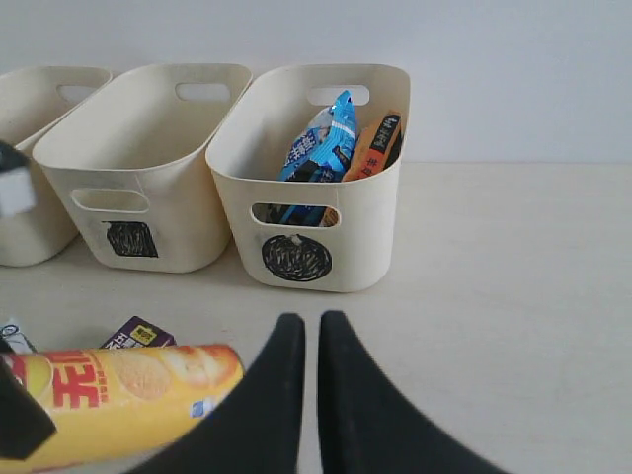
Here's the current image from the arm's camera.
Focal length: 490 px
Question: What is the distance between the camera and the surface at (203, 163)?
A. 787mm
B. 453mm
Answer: B.

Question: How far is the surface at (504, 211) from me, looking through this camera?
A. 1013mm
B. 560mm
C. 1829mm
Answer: B.

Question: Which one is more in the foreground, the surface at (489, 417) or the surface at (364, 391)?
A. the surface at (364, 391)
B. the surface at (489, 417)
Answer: A.

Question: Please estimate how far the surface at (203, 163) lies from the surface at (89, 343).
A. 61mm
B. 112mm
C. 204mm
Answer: C.

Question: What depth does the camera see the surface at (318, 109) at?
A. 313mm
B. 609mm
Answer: B.

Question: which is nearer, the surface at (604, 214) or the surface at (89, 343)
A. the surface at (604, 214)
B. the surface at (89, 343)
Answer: B.

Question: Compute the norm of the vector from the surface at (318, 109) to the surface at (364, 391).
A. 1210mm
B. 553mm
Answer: B.

